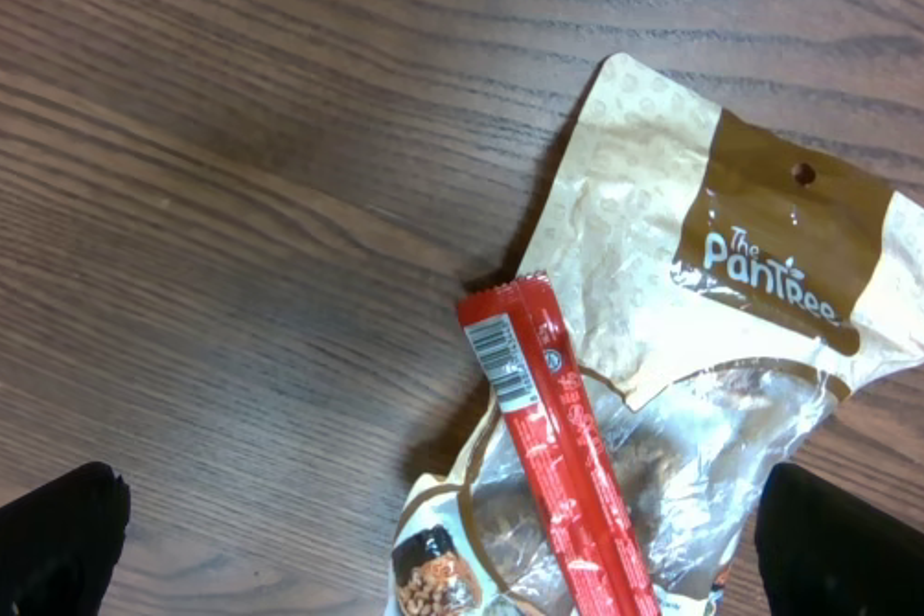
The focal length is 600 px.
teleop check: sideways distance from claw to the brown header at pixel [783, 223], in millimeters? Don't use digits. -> One hundred fifteen millimetres right
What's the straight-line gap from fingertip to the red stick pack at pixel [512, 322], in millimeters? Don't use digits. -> One hundred twelve millimetres
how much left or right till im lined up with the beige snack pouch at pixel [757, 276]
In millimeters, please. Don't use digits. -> One hundred six millimetres right
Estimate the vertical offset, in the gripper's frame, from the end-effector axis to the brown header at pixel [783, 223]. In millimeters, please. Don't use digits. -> Six millimetres up
